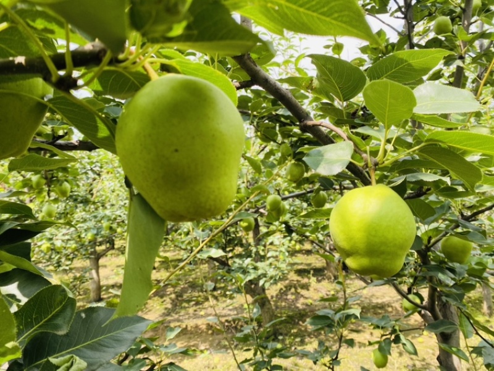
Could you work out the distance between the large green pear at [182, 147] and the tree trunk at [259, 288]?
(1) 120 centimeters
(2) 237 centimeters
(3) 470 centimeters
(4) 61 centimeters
2
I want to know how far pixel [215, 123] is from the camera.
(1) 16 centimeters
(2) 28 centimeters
2
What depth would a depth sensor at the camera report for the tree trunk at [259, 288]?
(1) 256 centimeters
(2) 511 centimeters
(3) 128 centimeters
1
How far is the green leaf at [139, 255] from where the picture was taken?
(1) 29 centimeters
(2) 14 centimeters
1
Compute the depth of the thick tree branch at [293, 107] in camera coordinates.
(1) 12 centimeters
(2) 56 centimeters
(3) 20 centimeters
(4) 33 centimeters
2
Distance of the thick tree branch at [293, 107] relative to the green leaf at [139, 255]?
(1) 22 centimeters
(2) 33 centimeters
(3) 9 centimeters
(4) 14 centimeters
2
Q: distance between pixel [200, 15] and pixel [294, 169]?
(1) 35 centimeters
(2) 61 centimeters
2
